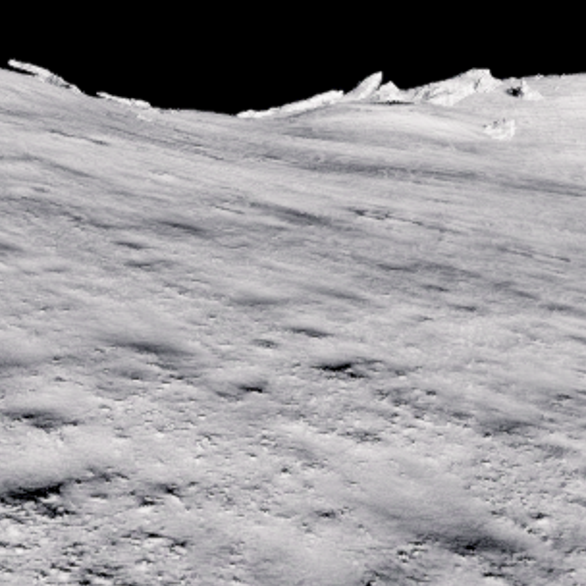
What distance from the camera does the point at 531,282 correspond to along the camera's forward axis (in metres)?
13.8

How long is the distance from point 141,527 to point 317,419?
2.46 metres

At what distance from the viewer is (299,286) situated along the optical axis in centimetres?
1086

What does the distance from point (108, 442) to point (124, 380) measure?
1168mm

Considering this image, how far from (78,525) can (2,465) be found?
3.14 ft

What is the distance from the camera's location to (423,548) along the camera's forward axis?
5151 mm

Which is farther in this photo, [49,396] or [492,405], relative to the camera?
[492,405]

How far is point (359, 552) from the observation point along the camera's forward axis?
498 centimetres

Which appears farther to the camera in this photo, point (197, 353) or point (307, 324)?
point (307, 324)

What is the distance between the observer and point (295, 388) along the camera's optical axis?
735 centimetres

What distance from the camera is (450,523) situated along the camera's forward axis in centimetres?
552

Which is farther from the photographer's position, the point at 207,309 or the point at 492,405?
the point at 207,309

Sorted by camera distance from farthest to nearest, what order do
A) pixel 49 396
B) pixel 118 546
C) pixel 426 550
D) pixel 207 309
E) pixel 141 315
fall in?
pixel 207 309 → pixel 141 315 → pixel 49 396 → pixel 426 550 → pixel 118 546

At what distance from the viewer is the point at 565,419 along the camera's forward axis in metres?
7.82

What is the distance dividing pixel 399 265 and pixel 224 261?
13.2ft

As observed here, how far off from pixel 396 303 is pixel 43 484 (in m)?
7.09

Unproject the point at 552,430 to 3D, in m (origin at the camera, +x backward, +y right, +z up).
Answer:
(-7.47, 3.12, -1.64)

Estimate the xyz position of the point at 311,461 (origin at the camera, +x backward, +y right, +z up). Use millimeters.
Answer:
(-6026, 185, -1598)

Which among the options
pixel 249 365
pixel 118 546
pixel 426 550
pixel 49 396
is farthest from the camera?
pixel 249 365

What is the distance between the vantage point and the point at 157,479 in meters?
5.37

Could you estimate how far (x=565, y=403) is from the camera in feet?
27.1

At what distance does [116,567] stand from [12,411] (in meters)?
2.20

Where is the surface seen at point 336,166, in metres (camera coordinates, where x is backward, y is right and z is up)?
(-28.84, 2.09, 6.03)
